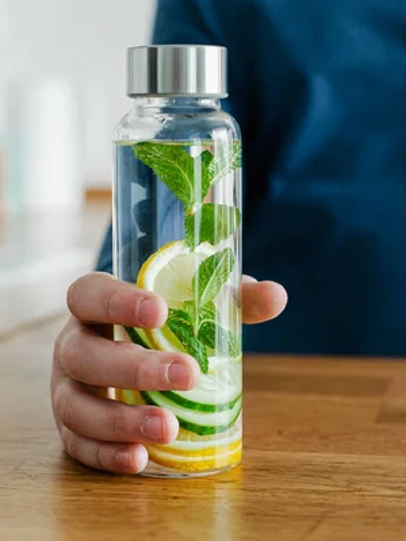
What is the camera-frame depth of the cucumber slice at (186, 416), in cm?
89.8
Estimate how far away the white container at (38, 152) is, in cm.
411.1
